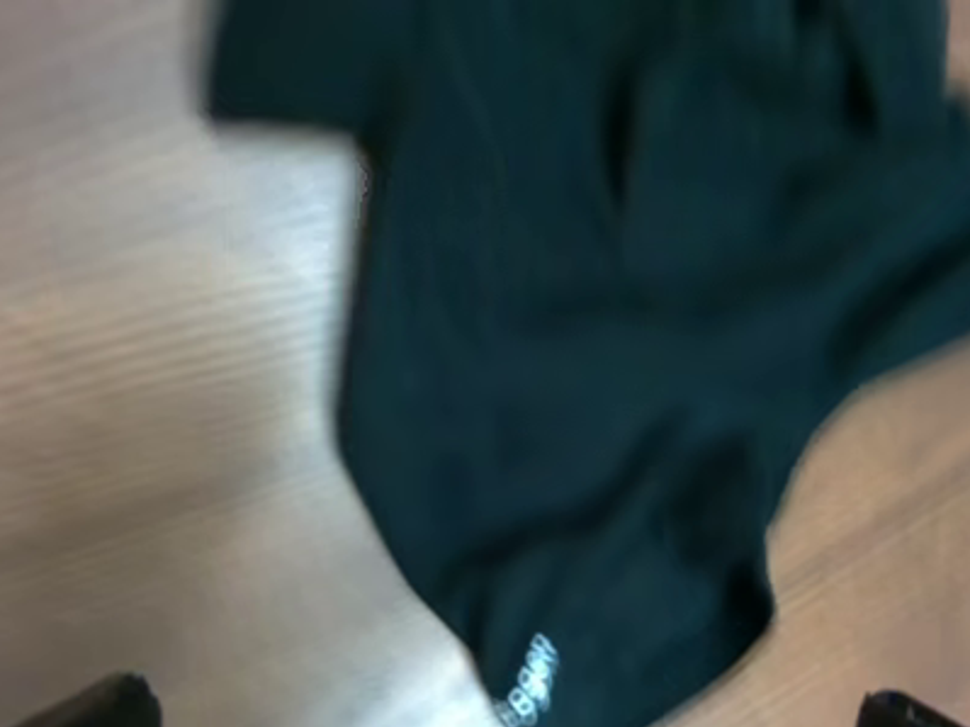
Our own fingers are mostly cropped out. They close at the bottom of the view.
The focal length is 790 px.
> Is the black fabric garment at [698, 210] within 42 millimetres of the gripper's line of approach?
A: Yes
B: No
B: No
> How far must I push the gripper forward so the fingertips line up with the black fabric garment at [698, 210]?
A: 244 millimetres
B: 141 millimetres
A: 244 millimetres
